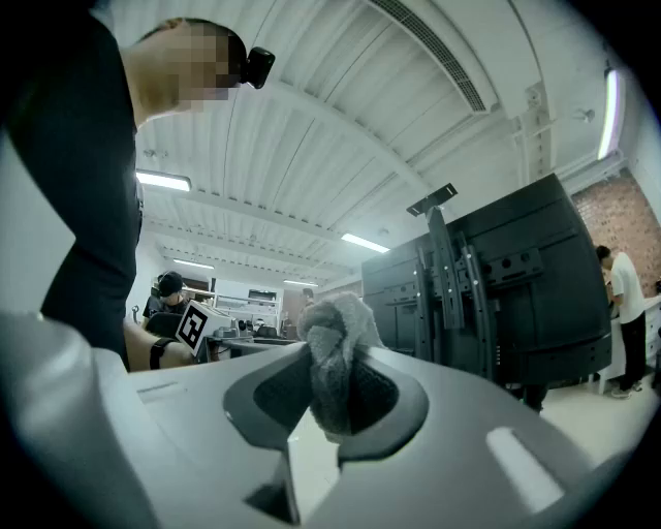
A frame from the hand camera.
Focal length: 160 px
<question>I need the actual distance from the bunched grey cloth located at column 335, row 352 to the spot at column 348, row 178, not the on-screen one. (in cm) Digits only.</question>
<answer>206</answer>
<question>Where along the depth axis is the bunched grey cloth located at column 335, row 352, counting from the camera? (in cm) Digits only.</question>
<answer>9</answer>
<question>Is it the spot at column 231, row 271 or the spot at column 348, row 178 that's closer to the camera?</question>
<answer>spot at column 348, row 178</answer>
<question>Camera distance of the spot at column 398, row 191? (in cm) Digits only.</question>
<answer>193</answer>
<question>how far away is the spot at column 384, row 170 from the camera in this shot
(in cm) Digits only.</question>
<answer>165</answer>
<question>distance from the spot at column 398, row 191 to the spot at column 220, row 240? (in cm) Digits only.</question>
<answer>374</answer>
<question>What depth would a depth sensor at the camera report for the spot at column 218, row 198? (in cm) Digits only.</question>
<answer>194</answer>
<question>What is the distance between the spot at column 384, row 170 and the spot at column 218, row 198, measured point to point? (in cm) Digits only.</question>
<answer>236</answer>
